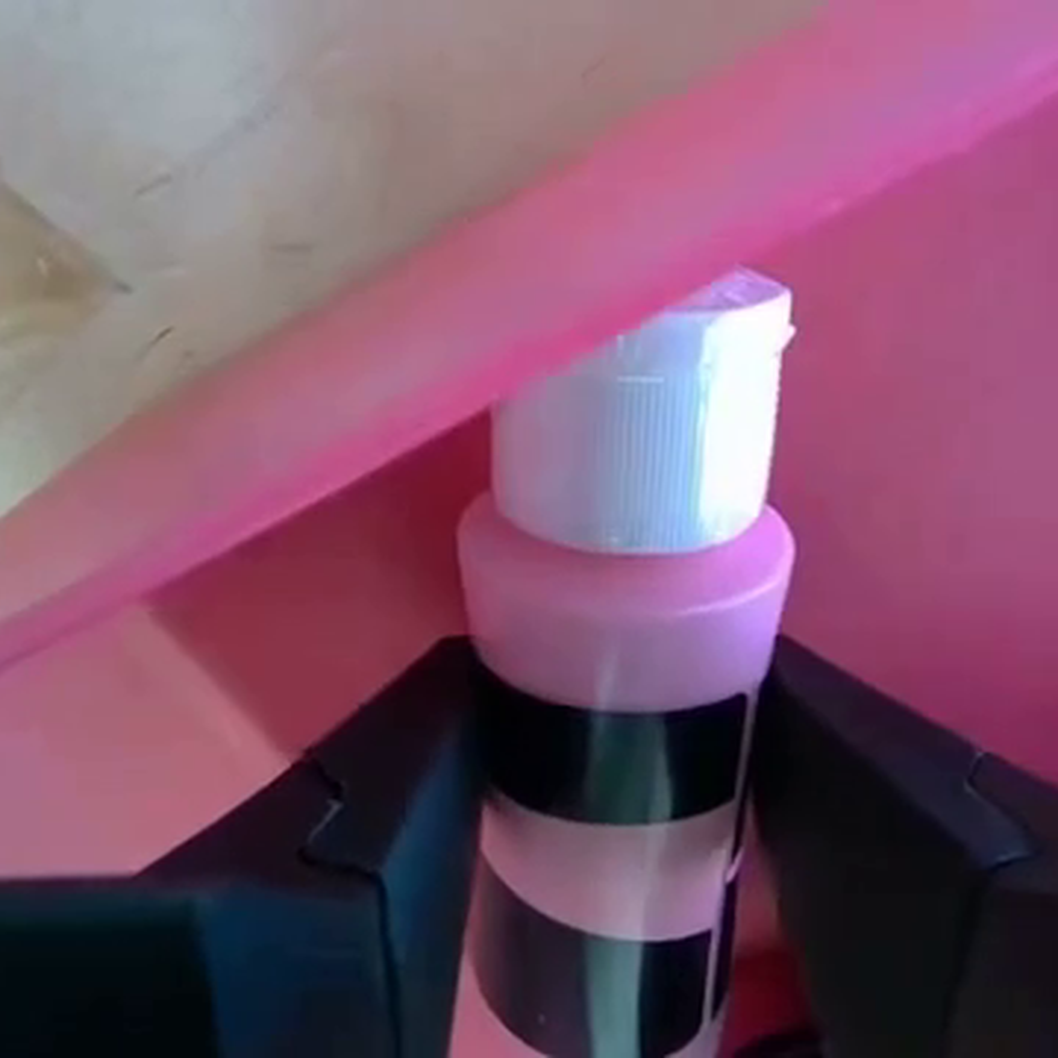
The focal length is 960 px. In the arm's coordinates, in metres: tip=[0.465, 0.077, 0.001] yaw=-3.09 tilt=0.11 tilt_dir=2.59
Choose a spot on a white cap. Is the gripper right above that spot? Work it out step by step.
White cap: at (636, 439)
Spot straight below the gripper: (633, 686)
Offset right in the image ≈ -0.004 m
Offset up in the image ≈ 0.035 m
Image right, in the arm's axes = (cos(yaw), sin(yaw)) = (cos(-3.09), sin(-3.09)) = (-0.999, -0.052)
Image up, in the arm's axes = (-sin(yaw), cos(yaw)) = (0.052, -0.999)
Move = offset right × image right + offset up × image up = -0.004 × (-0.999, -0.052) + 0.035 × (0.052, -0.999) = (0.006, -0.035) m
New position = tip + move = (0.465, 0.077) + (0.006, -0.035) = (0.471, 0.042) m
Distance to move = √(0.006² + (-0.035)²) = 0.036 m
Lined up (within 0.02 m)? 0.036 ≥ 0.02, so no
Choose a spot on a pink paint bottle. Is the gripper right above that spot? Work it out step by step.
Pink paint bottle: at (627, 545)
Spot straight below the gripper: (633, 686)
Offset right in the image ≈ -0.005 m
Offset up in the image ≈ 0.025 m
Image right, in the arm's axes = (cos(yaw), sin(yaw)) = (cos(-3.09), sin(-3.09)) = (-0.999, -0.052)
Image up, in the arm's axes = (-sin(yaw), cos(yaw)) = (0.052, -0.999)
Move = offset right × image right + offset up × image up = -0.005 × (-0.999, -0.052) + 0.025 × (0.052, -0.999) = (0.006, -0.025) m
New position = tip + move = (0.465, 0.077) + (0.006, -0.025) = (0.471, 0.052) m
Distance to move = √(0.006² + (-0.025)²) = 0.026 m
Lined up (within 0.02 m)? 0.026 ≥ 0.02, so no
